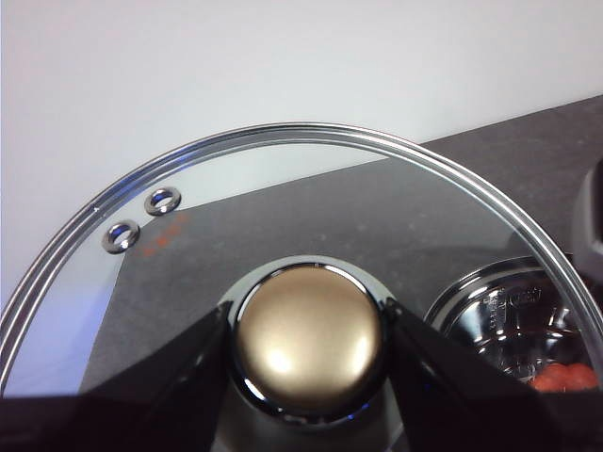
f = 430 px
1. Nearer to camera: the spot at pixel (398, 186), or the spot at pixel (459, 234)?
The nearer one is the spot at pixel (459, 234).
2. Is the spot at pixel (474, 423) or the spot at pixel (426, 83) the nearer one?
The spot at pixel (474, 423), I think.
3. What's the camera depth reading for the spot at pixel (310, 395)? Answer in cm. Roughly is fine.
Depth: 10 cm.
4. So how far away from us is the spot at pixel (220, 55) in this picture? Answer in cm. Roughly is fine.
I'd estimate 70 cm.
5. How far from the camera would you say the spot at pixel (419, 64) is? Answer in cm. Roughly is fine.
About 74 cm from the camera.
